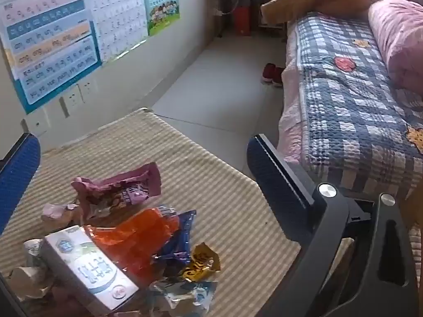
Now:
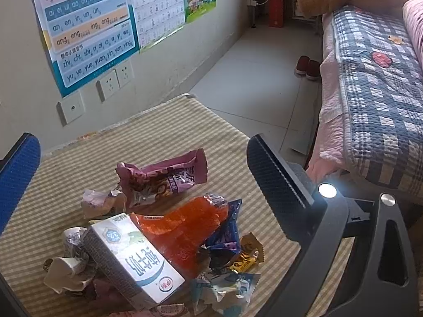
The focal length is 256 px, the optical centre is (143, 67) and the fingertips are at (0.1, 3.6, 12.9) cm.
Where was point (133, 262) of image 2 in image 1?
[86, 271]
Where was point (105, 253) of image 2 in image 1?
[59, 263]
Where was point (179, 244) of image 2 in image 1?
[133, 254]
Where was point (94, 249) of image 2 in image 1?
[50, 258]
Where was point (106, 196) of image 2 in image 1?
[63, 210]
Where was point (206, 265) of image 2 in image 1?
[161, 273]
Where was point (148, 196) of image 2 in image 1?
[103, 208]
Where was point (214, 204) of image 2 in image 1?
[163, 216]
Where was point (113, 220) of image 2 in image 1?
[67, 231]
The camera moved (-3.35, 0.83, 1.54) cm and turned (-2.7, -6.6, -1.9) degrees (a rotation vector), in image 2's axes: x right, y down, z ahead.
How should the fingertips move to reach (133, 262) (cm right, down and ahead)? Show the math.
In image 1: (86, 271)
Lens distortion: too large to triangulate
Estimated depth ≈ 20.2 cm
Right of the camera ≈ -1.0 cm
Down from the camera ≈ 19.6 cm
Offset = (right, down, depth) − fingertips = (-1.0, 19.6, 20.2) − (0.1, 3.6, 12.9) = (-1.1, 16.0, 7.3) cm
Would the fingertips close on that exact spot? no
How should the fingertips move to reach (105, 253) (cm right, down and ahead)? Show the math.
In image 1: (59, 263)
Lens distortion: too large to triangulate
Estimated depth ≈ 20.7 cm
Right of the camera ≈ -3.8 cm
Down from the camera ≈ 19.0 cm
Offset = (right, down, depth) − fingertips = (-3.8, 19.0, 20.7) − (0.1, 3.6, 12.9) = (-3.9, 15.4, 7.8) cm
Would the fingertips close on that exact spot? no
